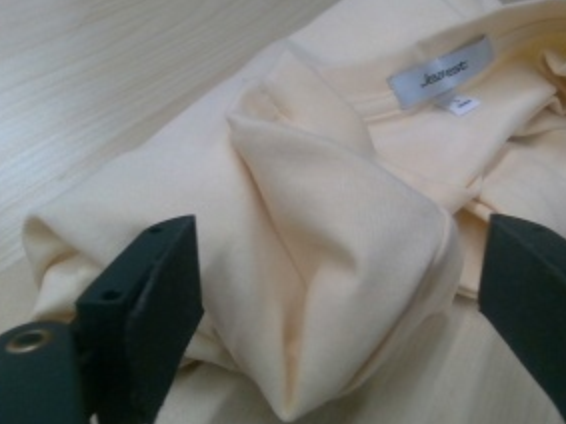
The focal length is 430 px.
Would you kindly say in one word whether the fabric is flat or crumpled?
Crumpled.
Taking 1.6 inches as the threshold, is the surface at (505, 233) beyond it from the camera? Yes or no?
yes
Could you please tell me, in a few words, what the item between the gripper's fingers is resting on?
A light wood-grain surface.
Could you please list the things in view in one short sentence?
A cream-coloured garment with a grey label and a small white tag lies on a pale wood-grain surface, between dark gripper fingers.
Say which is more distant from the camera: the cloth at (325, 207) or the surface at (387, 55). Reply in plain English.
The surface at (387, 55) lies farther out.
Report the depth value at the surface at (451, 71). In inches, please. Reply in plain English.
7.4 inches, roughly.
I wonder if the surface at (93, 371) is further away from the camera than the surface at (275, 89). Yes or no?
no
